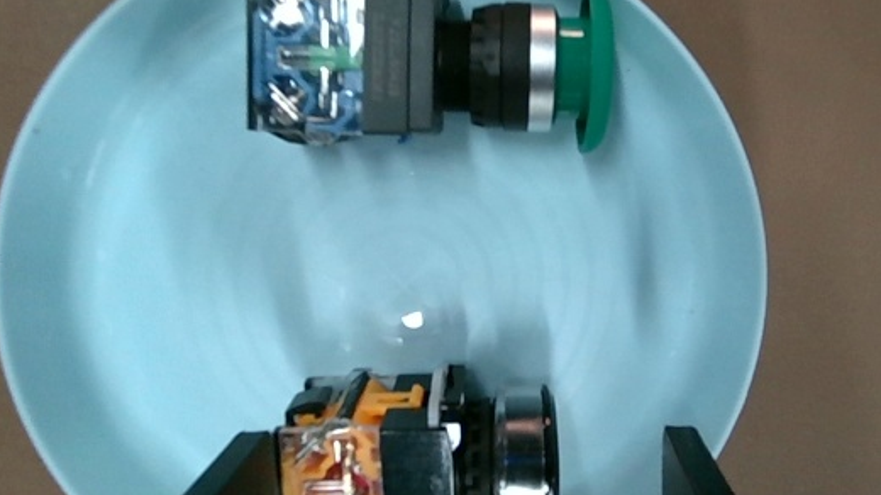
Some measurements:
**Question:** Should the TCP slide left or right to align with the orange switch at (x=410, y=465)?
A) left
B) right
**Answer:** A

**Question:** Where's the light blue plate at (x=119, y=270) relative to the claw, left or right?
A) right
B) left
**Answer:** B

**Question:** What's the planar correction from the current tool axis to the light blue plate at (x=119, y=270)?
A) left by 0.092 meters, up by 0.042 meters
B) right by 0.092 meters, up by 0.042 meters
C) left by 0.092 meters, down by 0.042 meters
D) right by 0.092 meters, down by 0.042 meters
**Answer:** A

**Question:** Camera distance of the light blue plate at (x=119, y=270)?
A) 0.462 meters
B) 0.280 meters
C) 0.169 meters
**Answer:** C

